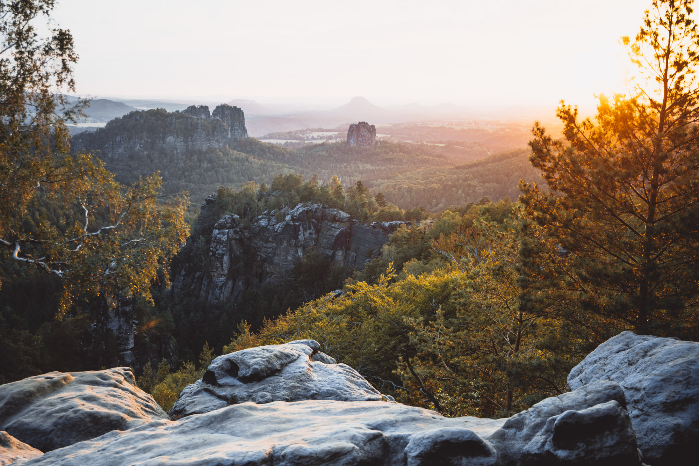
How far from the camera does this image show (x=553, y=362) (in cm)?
1070

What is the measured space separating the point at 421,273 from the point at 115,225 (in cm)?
2373

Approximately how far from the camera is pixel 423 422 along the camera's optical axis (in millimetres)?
5891

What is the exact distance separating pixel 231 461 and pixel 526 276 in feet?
32.1

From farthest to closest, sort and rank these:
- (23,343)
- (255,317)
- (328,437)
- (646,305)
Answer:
(255,317) → (23,343) → (646,305) → (328,437)

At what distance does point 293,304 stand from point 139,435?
233ft

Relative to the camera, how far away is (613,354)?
6879 mm

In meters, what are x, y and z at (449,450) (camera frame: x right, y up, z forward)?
(1.20, -2.61, 4.65)

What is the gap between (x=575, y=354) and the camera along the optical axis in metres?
11.2

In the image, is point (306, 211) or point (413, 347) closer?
point (413, 347)

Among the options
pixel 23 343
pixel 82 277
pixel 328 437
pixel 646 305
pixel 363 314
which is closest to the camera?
pixel 328 437

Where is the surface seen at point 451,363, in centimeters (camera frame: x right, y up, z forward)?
(427, -547, 1623)

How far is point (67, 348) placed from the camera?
53500 mm

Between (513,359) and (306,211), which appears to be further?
(306,211)

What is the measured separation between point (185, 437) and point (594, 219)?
11397 mm

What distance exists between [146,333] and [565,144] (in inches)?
2679

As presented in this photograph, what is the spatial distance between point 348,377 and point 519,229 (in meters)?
7.17

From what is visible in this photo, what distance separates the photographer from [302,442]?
4.96 metres

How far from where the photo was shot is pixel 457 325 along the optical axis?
1688cm

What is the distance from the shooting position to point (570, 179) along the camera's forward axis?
11031 mm

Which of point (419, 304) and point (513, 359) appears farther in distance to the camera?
point (419, 304)

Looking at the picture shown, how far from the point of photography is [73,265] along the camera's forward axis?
38.8ft

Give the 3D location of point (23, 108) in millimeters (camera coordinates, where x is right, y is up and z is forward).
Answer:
(-10343, 3969, 12305)
